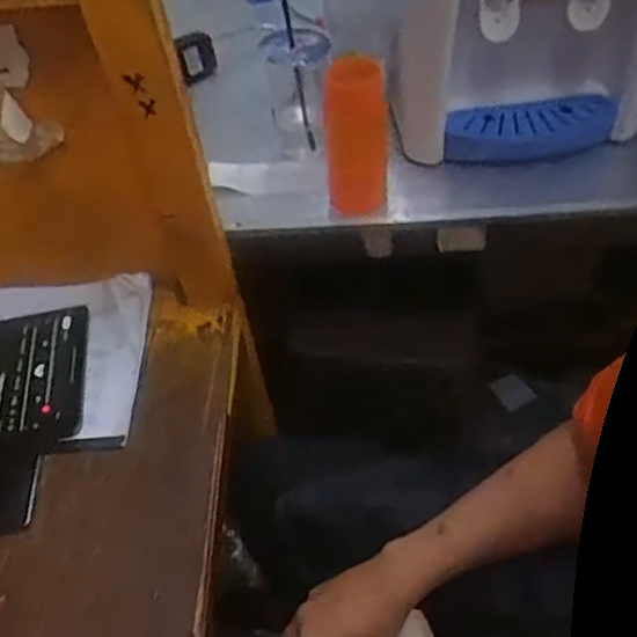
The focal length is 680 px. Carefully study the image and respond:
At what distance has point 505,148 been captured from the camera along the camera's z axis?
0.845 metres

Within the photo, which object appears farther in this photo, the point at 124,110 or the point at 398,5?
the point at 398,5

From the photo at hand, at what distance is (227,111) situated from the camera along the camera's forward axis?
3.310ft

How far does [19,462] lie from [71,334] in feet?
0.473

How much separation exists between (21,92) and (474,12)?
1.596ft

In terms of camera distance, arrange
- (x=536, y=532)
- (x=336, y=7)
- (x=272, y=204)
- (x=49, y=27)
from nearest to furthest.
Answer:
(x=49, y=27)
(x=536, y=532)
(x=272, y=204)
(x=336, y=7)

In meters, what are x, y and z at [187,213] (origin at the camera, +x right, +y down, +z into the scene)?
(-0.127, -0.101, 0.652)

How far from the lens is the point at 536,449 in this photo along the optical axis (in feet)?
1.892

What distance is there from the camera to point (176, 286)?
2.380 ft

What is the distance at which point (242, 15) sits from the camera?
1.186 m

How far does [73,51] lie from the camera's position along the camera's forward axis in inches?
20.75

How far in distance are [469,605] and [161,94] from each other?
51.2cm

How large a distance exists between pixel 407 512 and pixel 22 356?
1.374 ft

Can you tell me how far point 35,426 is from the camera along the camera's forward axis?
2.099ft

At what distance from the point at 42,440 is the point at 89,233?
8.27 inches

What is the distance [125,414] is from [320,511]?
21.3 centimetres

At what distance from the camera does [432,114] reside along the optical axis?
0.886 meters

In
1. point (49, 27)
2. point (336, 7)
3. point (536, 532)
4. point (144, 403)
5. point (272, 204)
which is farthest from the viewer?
point (336, 7)

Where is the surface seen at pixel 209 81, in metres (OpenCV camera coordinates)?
(-0.159, -0.345, 0.986)

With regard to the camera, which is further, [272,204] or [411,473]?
[272,204]

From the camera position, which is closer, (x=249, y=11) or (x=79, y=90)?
(x=79, y=90)

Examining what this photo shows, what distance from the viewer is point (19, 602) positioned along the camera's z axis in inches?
21.39

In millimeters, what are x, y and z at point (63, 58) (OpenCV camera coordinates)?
(-202, -206, 535)
